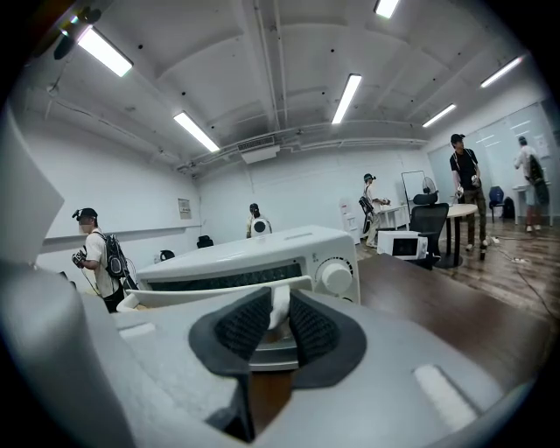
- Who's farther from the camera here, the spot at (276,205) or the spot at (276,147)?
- The spot at (276,205)
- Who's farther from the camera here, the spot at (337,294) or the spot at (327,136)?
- The spot at (327,136)
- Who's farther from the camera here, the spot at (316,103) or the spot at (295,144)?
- The spot at (295,144)
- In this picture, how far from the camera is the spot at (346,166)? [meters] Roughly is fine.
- 3.4 meters
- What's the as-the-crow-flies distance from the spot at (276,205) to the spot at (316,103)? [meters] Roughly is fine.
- 2.7 meters
